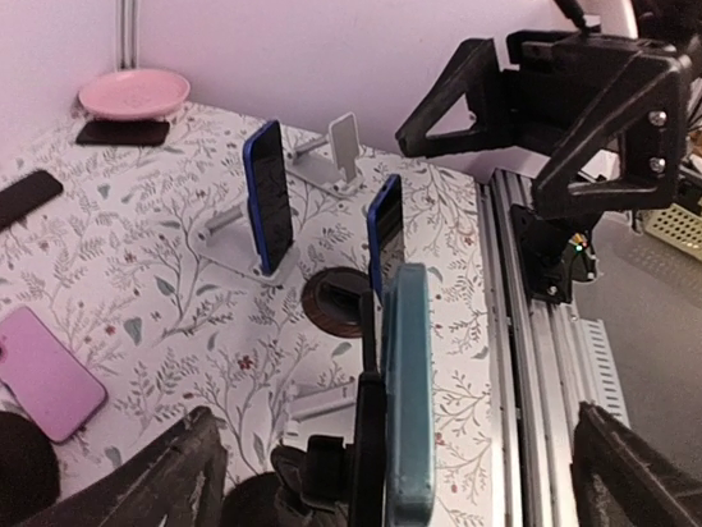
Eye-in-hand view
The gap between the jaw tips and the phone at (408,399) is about 0.8 in.
